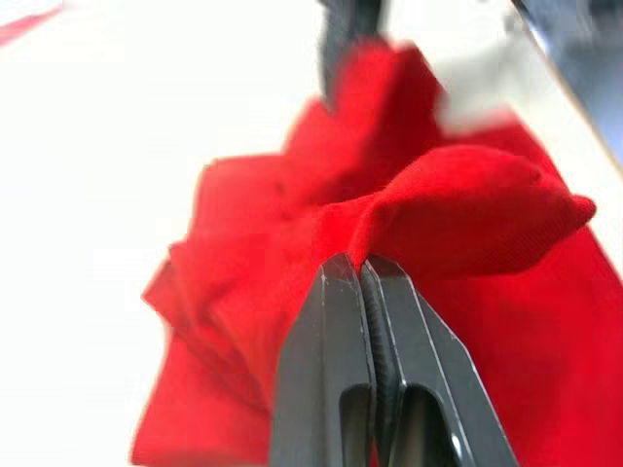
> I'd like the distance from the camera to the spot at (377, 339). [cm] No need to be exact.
7 centimetres from the camera.
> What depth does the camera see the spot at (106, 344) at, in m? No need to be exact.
Around 0.18 metres.
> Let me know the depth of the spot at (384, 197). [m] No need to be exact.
Roughly 0.09 metres.
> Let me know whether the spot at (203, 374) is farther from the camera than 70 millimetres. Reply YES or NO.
YES
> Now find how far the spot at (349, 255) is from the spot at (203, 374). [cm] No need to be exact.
About 10 centimetres.
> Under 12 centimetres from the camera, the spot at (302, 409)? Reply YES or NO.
YES
